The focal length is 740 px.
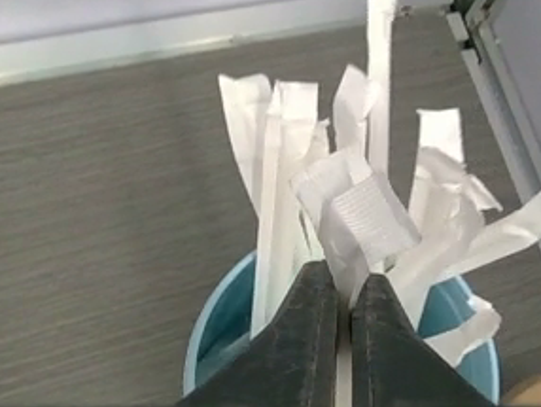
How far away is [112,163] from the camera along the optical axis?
0.419 metres

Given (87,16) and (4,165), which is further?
(87,16)

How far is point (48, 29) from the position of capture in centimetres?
45.1

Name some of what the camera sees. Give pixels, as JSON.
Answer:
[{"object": "light-blue cup", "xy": [214, 339]}, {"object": "white wrapped straw", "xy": [360, 222]}]

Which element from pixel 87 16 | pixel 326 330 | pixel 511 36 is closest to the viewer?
pixel 326 330

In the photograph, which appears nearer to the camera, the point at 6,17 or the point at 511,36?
the point at 6,17

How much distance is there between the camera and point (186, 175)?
421 millimetres

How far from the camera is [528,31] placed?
1.582 ft

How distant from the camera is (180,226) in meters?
0.411

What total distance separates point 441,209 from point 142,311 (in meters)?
0.235

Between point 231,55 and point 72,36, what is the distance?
9.2 centimetres

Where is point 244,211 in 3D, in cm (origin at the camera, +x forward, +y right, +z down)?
(41.8, -1.3, 0.4)

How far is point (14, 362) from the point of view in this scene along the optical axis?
1.240 feet

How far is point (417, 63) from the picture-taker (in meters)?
0.470

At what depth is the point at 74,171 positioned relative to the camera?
1.361ft

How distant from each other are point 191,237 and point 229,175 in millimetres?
42

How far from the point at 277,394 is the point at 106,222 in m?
0.335

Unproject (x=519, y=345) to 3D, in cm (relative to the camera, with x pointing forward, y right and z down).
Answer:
(41.1, 14.2, 8.1)
